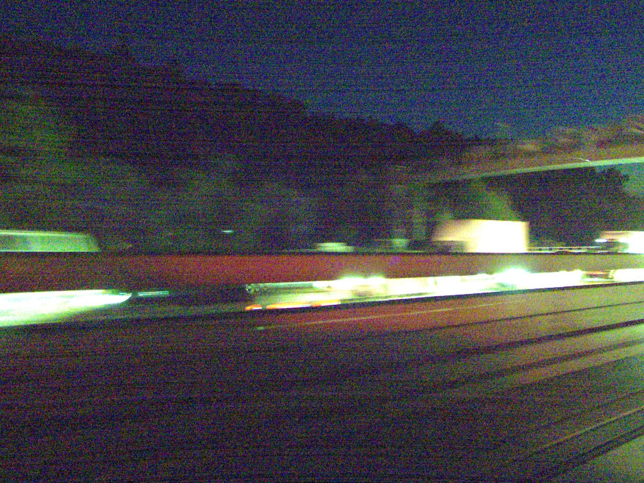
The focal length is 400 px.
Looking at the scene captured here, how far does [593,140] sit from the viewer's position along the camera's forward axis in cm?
2012

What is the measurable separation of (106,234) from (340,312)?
27.8 meters

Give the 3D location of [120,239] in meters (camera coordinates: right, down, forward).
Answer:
(-12.72, -0.12, 25.24)

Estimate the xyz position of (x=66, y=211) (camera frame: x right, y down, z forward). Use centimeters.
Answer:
(-1477, -165, 2322)

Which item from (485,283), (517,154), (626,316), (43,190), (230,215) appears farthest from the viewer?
(230,215)

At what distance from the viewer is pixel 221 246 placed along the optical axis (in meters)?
28.1

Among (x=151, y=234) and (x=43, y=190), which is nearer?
(x=43, y=190)

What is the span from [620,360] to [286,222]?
30413 mm

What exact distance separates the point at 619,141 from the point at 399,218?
16.7m

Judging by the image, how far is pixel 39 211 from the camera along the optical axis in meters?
22.3

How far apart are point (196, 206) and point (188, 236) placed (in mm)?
2031

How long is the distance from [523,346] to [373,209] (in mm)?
36346

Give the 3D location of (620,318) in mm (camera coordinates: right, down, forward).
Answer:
(2996, 742, 3925)

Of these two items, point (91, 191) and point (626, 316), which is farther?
point (91, 191)

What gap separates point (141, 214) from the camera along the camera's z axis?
24208 millimetres

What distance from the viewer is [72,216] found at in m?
22.9

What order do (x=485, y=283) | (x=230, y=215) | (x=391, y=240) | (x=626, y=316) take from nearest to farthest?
1. (x=485, y=283)
2. (x=626, y=316)
3. (x=230, y=215)
4. (x=391, y=240)

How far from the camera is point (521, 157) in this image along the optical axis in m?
24.9

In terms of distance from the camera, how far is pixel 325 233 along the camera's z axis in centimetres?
3696

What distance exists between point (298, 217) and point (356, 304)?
3476 cm

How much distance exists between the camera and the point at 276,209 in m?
33.6

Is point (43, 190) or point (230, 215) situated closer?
point (43, 190)

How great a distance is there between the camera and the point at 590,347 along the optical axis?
148 inches
